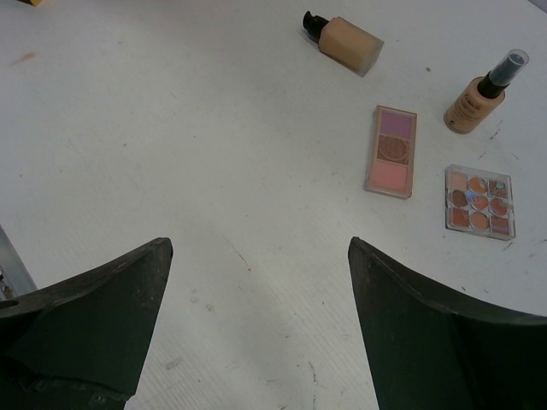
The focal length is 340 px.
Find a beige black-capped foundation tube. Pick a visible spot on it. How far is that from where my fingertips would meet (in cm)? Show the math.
Where the fingertips would meet: pixel (259, 247), depth: about 14.9 cm
Beige black-capped foundation tube: pixel (346, 43), depth: about 38.2 cm
Ahead = object depth - fingertip depth = 38.2 - 14.9 = 23.3 cm
Right of the fingertips: about 9.0 cm
Down from the fingertips: about -20.8 cm
Straight-line distance = sqrt(ahead^2 + right^2 + down^2) = sqrt(23.3^2 + 9.0^2 + (-20.8)^2) = 32.5 cm
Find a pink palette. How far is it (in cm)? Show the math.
Pixel: (391, 151)
Edges: (372, 149), (414, 155)
Apparent span = sqrt((414 - 372)^2 + (155 - 149)^2) = 42 px
Physical span: about 4.4 cm
Depth = focal length * physical span / apparent span = 340 * 4.4 / 42 = 35.6 cm
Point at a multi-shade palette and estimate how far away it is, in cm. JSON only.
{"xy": [479, 202], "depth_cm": 34.2}
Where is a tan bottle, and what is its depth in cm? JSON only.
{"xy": [479, 98], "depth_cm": 33.3}
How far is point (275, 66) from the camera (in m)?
0.40
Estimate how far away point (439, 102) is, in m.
0.39
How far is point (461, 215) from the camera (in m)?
0.34
